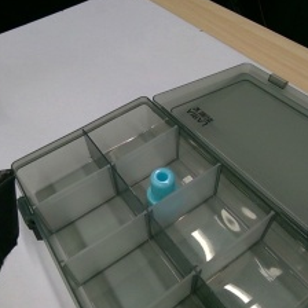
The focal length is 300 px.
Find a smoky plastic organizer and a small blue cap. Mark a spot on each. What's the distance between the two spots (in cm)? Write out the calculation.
Smoky plastic organizer: at (117, 239), depth ≈ 19.6 cm
Small blue cap: at (162, 184), depth ≈ 21.1 cm
Gap in the image plane ≈ 4.7 cm
Depth gap = 21.1 - 19.6 = 1.5 cm
Total distance = √(gap in the image plane² + depth gap²) = √(4.7² + 1.5²) = 4.9 cm
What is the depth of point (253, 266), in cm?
20.4
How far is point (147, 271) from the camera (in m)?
0.211
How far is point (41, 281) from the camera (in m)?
0.217
